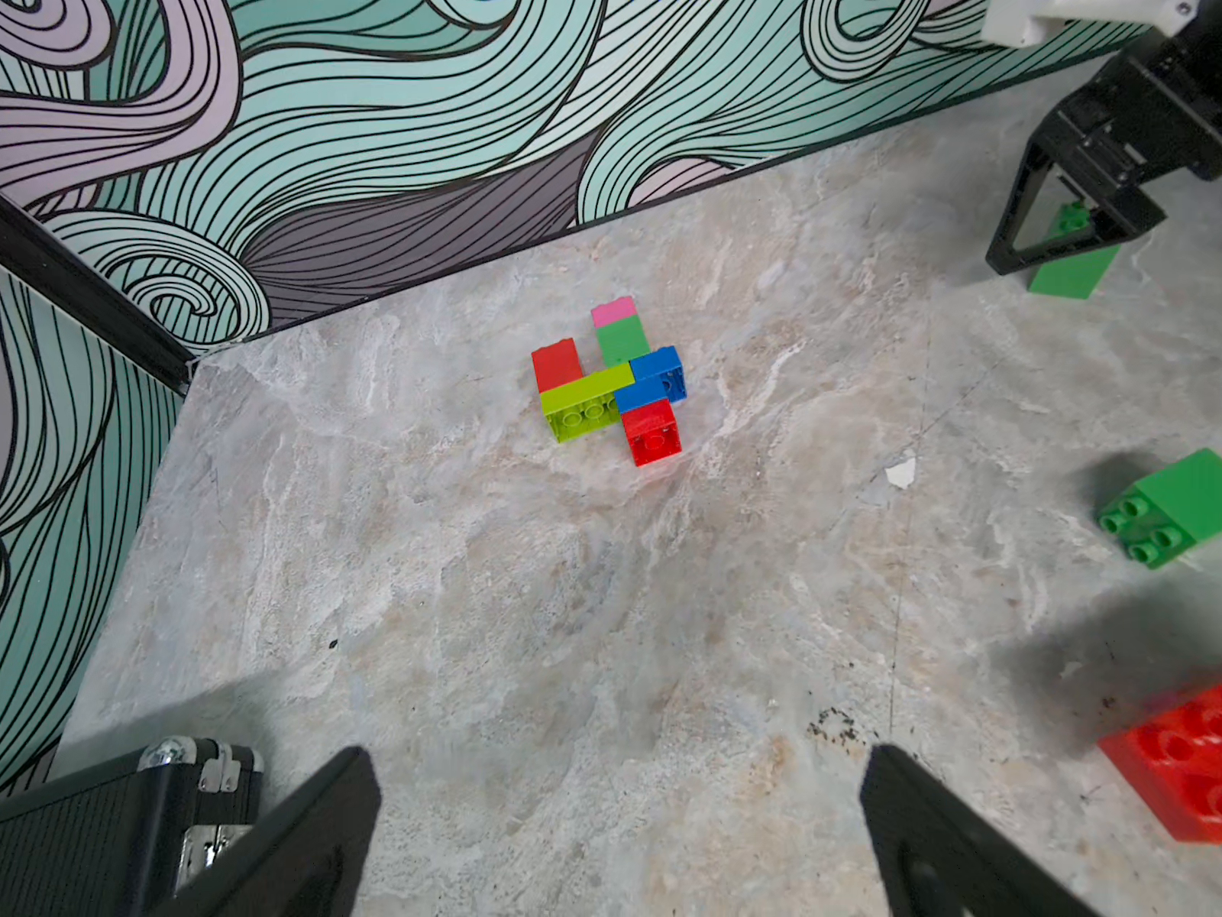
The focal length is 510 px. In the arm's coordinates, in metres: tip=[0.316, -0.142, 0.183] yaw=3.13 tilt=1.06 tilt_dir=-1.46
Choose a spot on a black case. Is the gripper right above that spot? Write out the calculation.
Black case: at (85, 848)
Spot straight below the gripper: (699, 802)
Gap right in the picture ≈ -0.273 m
Gap up in the picture ≈ -0.017 m
Picture right, in the arm's axes = (cos(yaw), sin(yaw)) = (cos(3.13), sin(3.13)) = (-1.000, 0.012)
Picture up, in the arm's axes = (-sin(yaw), cos(yaw)) = (-0.012, -1.000)
Move = gap right * picture right + gap up * picture up = -0.273 * (-1.000, 0.012) + (-0.017) * (-0.012, -1.000) = (0.273, 0.014) m
New position = tip + move = (0.316, -0.142) + (0.273, 0.014) = (0.589, -0.128) m
Length of the move = sqrt(0.273^2 + 0.014^2) = 0.273 m
Lined up (within 0.02 m)? 0.273 >= 0.02, so no
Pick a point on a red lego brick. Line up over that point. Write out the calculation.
Red lego brick: at (1220, 762)
Spot straight below the gripper: (699, 802)
Gap right in the picture ≈ 0.176 m
Gap up in the picture ≈ 0.006 m
Picture right, in the arm's axes = (cos(yaw), sin(yaw)) = (cos(3.13), sin(3.13)) = (-1.000, 0.012)
Picture up, in the arm's axes = (-sin(yaw), cos(yaw)) = (-0.012, -1.000)
Move = gap right * picture right + gap up * picture up = 0.176 * (-1.000, 0.012) + 0.006 * (-0.012, -1.000) = (-0.176, -0.004) m
New position = tip + move = (0.316, -0.142) + (-0.176, -0.004) = (0.140, -0.146) m
Length of the move = sqrt((-0.176)^2 + (-0.004)^2) = 0.176 m
Lined up to begin with (within 0.02 m)? 0.176 >= 0.02, so no
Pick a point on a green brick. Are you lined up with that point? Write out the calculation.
Green brick: at (1185, 504)
Spot straight below the gripper: (699, 802)
Gap right in the picture ≈ 0.231 m
Gap up in the picture ≈ 0.104 m
Picture right, in the arm's axes = (cos(yaw), sin(yaw)) = (cos(3.13), sin(3.13)) = (-1.000, 0.012)
Picture up, in the arm's axes = (-sin(yaw), cos(yaw)) = (-0.012, -1.000)
Move = gap right * picture right + gap up * picture up = 0.231 * (-1.000, 0.012) + 0.104 * (-0.012, -1.000) = (-0.232, -0.101) m
New position = tip + move = (0.316, -0.142) + (-0.232, -0.101) = (0.084, -0.243) m
Length of the move = sqrt((-0.232)^2 + (-0.101)^2) = 0.253 m
Lined up (within 0.02 m)? 0.253 >= 0.02, so no
